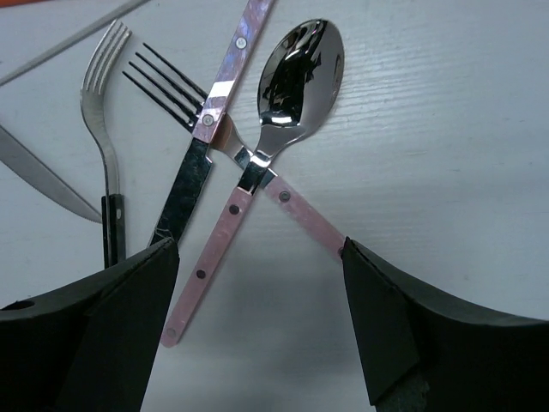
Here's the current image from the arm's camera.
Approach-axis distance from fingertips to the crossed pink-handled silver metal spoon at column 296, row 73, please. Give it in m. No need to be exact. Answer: 0.08
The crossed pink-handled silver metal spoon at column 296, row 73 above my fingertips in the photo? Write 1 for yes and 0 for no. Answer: 1
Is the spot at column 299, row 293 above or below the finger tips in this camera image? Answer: below
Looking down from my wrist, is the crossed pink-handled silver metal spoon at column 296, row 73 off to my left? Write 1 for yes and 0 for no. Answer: 0
